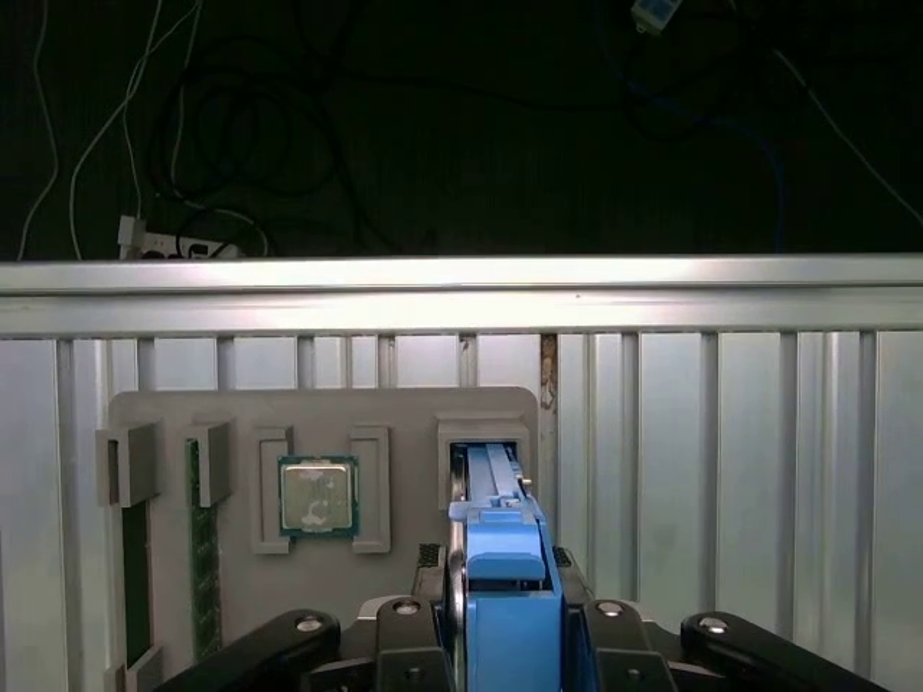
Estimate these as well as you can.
After mirroring the image horizontally, which of the two has the larger x coordinate, the disk or the processor? Answer: The processor.
Would the processor be in the half of this photo touching the neighbouring image if the neighbour went on the right? Answer: No.
